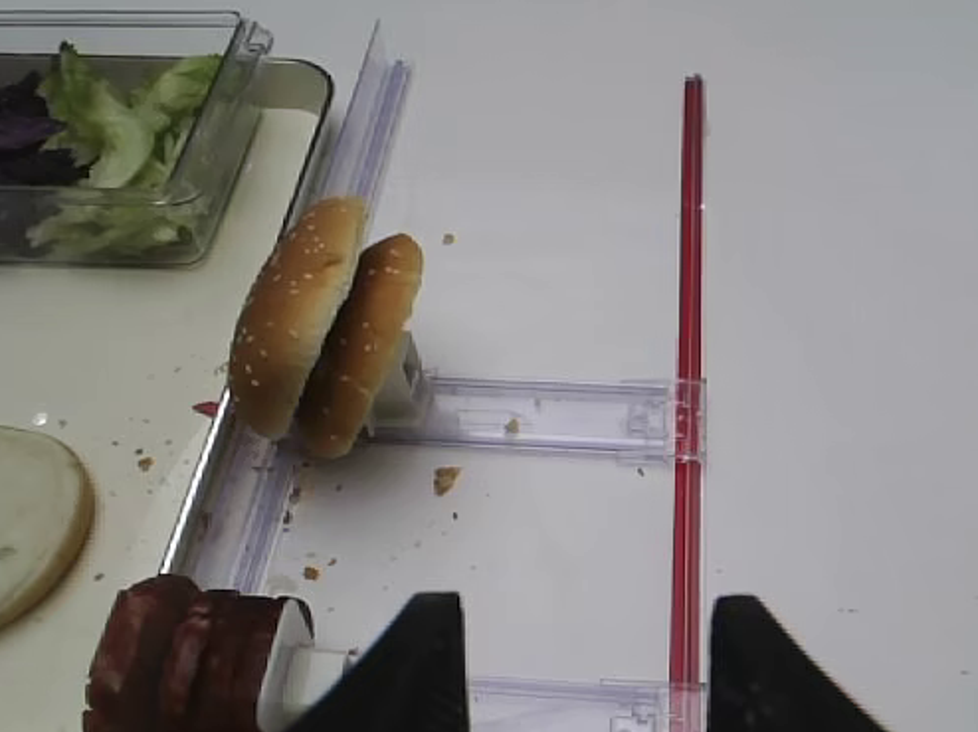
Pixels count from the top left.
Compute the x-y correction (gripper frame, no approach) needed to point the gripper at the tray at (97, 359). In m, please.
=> left: 0.213 m, down: 0.064 m
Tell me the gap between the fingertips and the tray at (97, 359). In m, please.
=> approximately 0.378 m
